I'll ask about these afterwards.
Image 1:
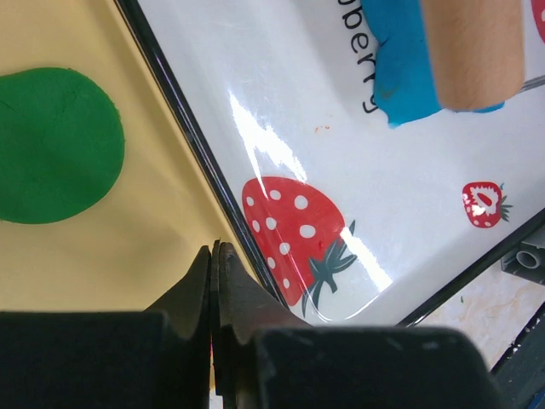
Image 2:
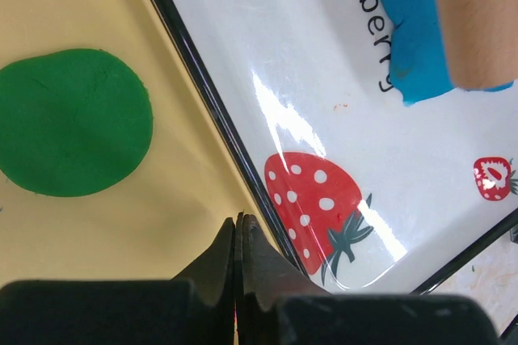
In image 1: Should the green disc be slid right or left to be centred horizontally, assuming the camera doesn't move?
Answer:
right
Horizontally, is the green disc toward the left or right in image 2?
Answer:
left
